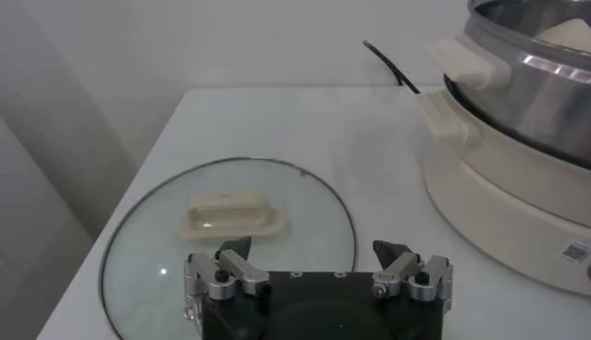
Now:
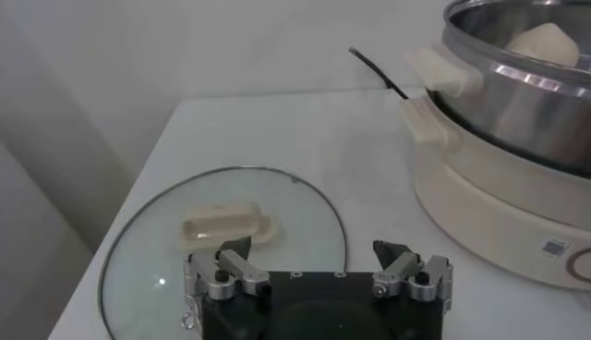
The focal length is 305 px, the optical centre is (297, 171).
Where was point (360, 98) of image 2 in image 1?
[371, 93]
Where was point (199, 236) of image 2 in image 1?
[204, 225]
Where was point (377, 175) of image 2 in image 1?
[387, 171]
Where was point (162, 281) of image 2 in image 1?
[163, 271]
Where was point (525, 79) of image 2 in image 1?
[556, 71]
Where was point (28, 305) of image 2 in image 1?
[27, 290]
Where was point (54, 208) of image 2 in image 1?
[56, 193]
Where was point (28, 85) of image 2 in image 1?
[33, 67]
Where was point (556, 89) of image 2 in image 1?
[589, 81]
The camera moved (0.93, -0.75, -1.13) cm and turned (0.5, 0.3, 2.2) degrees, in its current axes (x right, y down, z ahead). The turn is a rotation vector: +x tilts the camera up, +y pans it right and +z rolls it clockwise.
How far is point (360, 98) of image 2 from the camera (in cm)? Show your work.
Match in image 1: (371, 93)
Lens distortion: small
Corrected for the turn = (371, 93) rotated by (-0.5, -0.3, -2.2) degrees = (366, 93)
Parallax in x = 366 - 360 = 6 px, too small to triangulate
Estimated depth ~ 63.4 cm
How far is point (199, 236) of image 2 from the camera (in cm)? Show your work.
Match in image 1: (204, 225)
Lens distortion: small
Corrected for the turn = (204, 225) rotated by (-0.5, -0.3, -2.2) degrees = (204, 231)
Parallax in x = 204 - 199 = 5 px, too small to triangulate
Estimated depth ~ 34.2 cm
